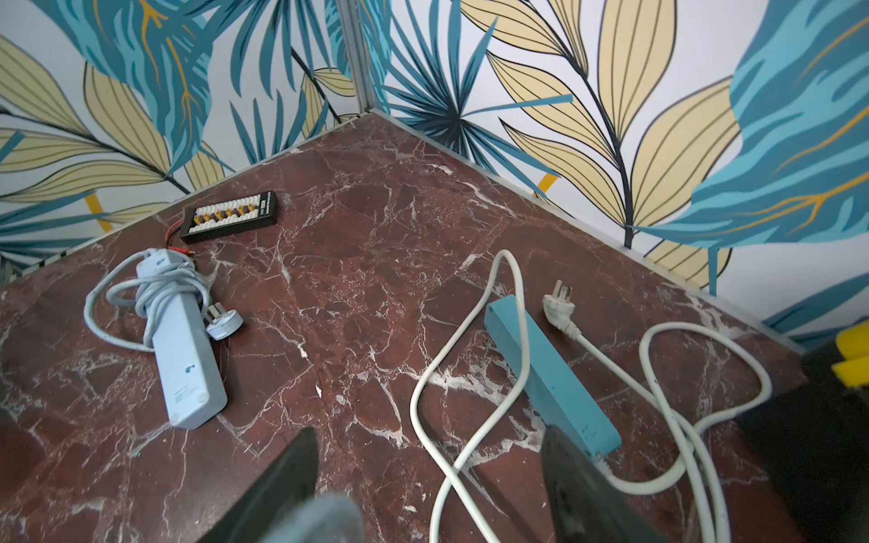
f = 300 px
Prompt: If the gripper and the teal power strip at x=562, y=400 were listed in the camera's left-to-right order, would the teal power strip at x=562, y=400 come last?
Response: yes

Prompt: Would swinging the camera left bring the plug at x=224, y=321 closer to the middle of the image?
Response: yes

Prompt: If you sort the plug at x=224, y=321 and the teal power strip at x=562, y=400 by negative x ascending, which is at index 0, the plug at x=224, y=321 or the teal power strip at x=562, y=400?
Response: the teal power strip

